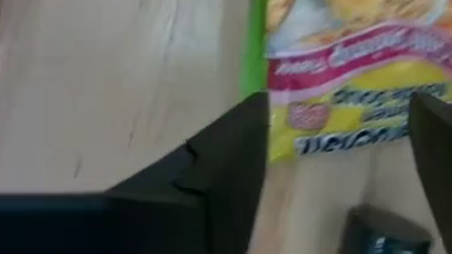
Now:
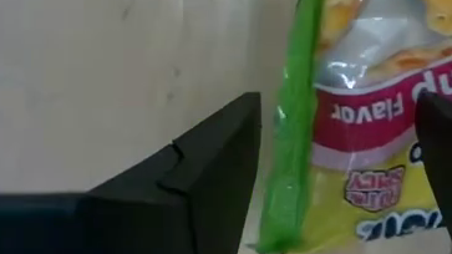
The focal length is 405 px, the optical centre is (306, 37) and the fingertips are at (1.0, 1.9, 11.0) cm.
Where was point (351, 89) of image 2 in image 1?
[288, 54]
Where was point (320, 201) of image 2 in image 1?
[274, 127]
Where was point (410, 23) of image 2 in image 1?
[320, 14]
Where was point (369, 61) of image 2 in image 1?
[297, 37]
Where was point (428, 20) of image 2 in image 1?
[331, 13]
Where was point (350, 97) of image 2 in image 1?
[287, 60]
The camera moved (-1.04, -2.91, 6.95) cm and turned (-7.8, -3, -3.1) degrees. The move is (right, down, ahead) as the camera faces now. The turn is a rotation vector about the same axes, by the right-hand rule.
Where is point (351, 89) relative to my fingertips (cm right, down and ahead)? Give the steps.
Same point in image 1: (288, 54)
Lens distortion: small
With the camera's turn undone = (288, 54) rotated by (7.8, 3, 3.1) degrees = (310, -2)
Shift in y = -2 - 89 = -91 px
Pixels from centre = -2 - 37 = -39 px
Depth = (focal length * move down - pixels from centre * move ahead) / shift = (405 * (-2.91) - (-39) * 6.95) / (-91) = (-1178.55 - (-271.05)) / (-91) = -907.5 / (-91) = 10.0 cm
Right of the camera = (x - centre x) * depth / focal length = (351 - 306) * 10.0 / 405 = 1.1 cm
Down from the camera = (y - centre y) * depth / focal length = (89 - 37) * 10.0 / 405 = 1.3 cm
Offset = (right, down, depth) - fingertips = (1.1, 1.3, 10.0) - (1.0, 1.9, 11.0) = (0.1, -0.6, -1.0) cm
Would the fingertips close on that exact spot? yes
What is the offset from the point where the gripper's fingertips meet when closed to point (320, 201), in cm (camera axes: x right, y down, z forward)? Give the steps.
Same point in image 1: (274, 127)
Lens distortion: small
With the camera's turn undone = (274, 127) rotated by (7.8, 3, 3.1) degrees = (292, 69)
Shift in y = 69 - 201 = -132 px
Pixels from centre = 69 - 37 = 32 px
Depth = (focal length * move down - pixels from centre * move ahead) / shift = (405 * (-2.91) - 32 * 6.95) / (-132) = (-1178.55 - 222.4) / (-132) = -1400.95 / (-132) = 10.6 cm
Right of the camera = (x - centre x) * depth / focal length = (320 - 306) * 10.6 / 405 = 0.4 cm
Down from the camera = (y - centre y) * depth / focal length = (201 - 37) * 10.6 / 405 = 4.3 cm
Offset = (right, down, depth) - fingertips = (0.4, 4.3, 10.6) - (1.0, 1.9, 11.0) = (-0.6, 2.4, -0.4) cm
Would the fingertips close on that exact spot? no
